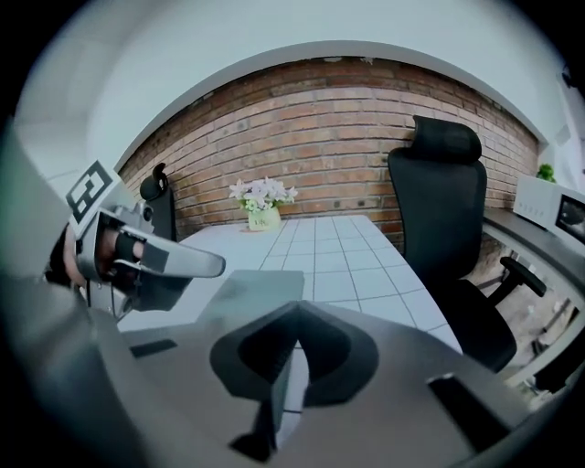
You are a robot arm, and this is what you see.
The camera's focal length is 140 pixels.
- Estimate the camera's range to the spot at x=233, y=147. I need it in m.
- 0.557 metres.
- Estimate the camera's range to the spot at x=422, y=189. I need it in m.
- 0.390 metres.
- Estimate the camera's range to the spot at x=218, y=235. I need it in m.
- 0.528 metres.
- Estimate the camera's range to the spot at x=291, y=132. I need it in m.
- 0.504 metres.
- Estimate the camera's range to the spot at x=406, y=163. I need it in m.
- 0.395 metres.
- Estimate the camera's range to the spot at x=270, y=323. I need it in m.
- 0.076 metres.
